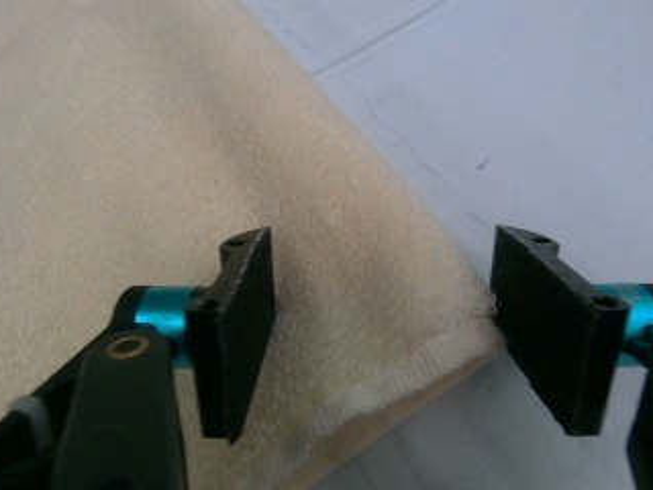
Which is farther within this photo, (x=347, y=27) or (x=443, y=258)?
(x=347, y=27)

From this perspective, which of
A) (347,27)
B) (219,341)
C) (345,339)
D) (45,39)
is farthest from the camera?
(45,39)

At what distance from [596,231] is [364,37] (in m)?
0.094

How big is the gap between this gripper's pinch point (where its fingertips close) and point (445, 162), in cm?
3.8

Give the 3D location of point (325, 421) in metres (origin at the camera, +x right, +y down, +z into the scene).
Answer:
(0.000, 0.034, 0.085)

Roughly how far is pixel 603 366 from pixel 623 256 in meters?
0.055

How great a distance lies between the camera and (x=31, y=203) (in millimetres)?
137

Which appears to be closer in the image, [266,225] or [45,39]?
[266,225]

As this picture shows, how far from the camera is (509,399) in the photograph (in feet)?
0.309

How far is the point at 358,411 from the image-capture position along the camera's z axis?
0.275 feet

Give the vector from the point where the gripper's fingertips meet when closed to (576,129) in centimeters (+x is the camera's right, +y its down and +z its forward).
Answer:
(5.9, -3.9, 1.0)

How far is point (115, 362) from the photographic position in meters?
0.063

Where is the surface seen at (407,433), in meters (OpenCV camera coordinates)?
(0.015, 0.036, 0.084)

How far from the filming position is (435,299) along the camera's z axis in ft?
0.290

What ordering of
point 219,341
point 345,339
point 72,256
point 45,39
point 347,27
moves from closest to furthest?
point 219,341 < point 345,339 < point 72,256 < point 347,27 < point 45,39

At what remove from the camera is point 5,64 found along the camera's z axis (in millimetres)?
173

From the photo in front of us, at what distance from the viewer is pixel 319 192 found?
0.105 meters

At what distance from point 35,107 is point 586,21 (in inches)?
7.53

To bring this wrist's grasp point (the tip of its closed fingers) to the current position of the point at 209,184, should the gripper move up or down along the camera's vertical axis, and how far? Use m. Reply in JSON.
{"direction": "up", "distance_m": 0.023}

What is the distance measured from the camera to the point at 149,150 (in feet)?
0.446

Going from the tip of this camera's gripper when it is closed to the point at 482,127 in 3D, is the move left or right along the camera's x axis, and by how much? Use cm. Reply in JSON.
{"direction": "right", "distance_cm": 3.3}

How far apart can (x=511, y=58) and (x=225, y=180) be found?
9.5 cm

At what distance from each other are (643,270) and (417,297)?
0.193 ft

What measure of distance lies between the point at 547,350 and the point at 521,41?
10.8cm

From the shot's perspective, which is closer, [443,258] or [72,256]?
[443,258]

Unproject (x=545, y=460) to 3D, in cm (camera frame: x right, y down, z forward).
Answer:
(4.6, 4.5, 9.1)

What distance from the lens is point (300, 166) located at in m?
0.111
